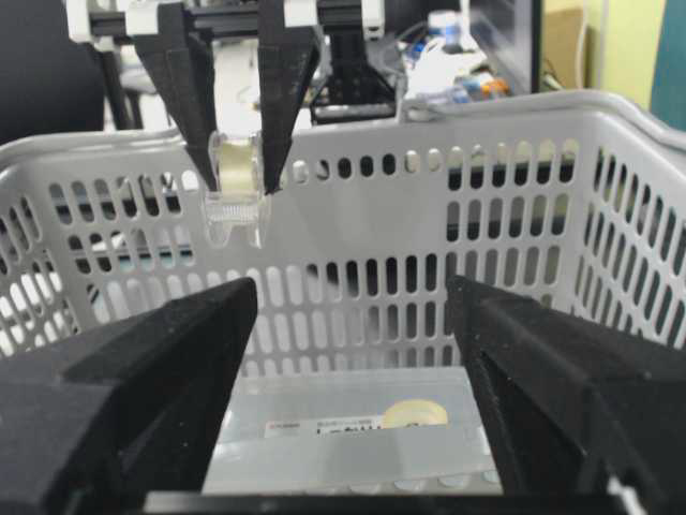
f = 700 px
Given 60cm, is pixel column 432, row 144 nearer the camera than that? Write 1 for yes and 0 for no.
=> 1
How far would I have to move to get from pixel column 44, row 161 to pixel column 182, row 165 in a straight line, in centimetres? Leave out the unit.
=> 8.0
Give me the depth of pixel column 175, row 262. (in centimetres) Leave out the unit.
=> 42.8
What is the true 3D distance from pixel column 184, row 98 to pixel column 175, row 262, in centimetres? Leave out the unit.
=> 16.2
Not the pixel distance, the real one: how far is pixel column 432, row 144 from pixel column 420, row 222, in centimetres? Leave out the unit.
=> 4.7
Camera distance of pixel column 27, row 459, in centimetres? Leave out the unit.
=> 7.8
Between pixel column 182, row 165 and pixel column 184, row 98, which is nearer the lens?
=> pixel column 184, row 98
